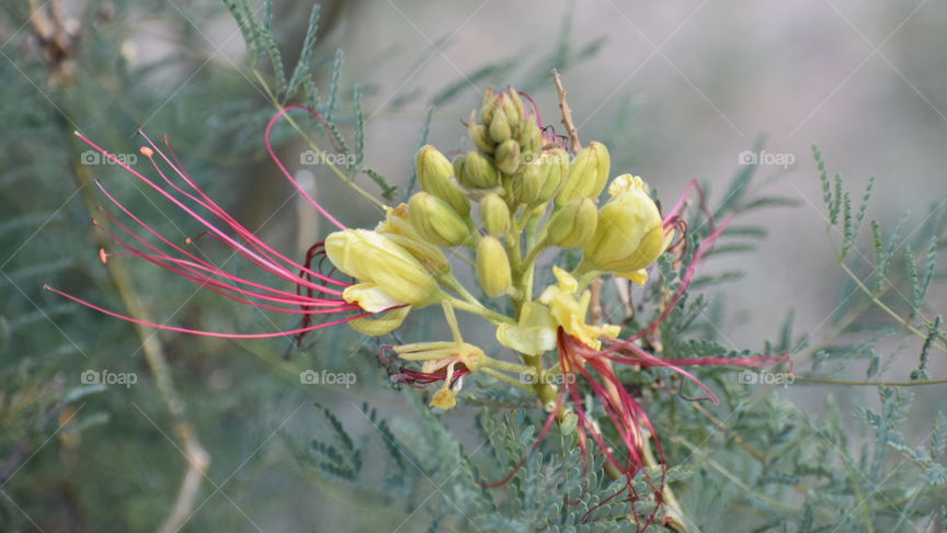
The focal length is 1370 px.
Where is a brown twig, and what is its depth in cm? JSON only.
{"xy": [567, 113], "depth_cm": 35.9}
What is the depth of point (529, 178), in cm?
33.3
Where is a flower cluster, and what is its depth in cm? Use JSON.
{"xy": [504, 258], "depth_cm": 32.7}
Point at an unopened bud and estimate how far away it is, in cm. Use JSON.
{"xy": [627, 230], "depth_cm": 33.2}
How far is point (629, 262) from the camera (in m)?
0.338
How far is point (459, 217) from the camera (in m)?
0.344
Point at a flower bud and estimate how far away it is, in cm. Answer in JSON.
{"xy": [379, 271], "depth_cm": 33.1}
